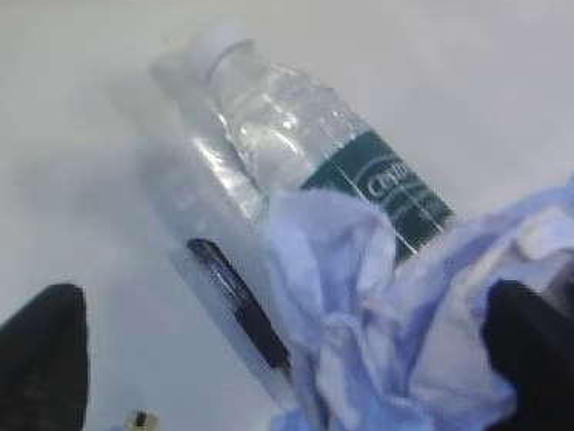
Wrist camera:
In the pointing direction, the distance still to close between the jaws and the bottle near column 296, row 134 is 22.9 cm.
The arm's lateral step to align the jaws with the pen is 2.0 cm to the left.
In camera coordinates, the pen has a depth of 34.0 cm.
Taken left-right from the claw, the bottle near column 296, row 134 is located 0.8 cm to the right.
